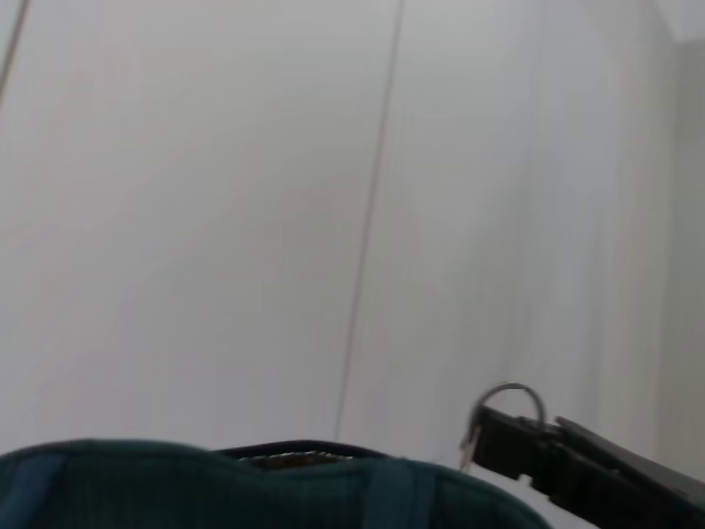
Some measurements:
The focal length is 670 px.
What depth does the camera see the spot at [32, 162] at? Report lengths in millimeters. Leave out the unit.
436
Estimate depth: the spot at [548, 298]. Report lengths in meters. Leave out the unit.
1.038
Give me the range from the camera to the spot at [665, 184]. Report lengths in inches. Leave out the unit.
60.4
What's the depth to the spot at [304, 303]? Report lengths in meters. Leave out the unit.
0.621
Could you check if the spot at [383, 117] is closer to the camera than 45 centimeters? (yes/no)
No
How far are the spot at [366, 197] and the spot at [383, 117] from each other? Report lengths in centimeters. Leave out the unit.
9.6
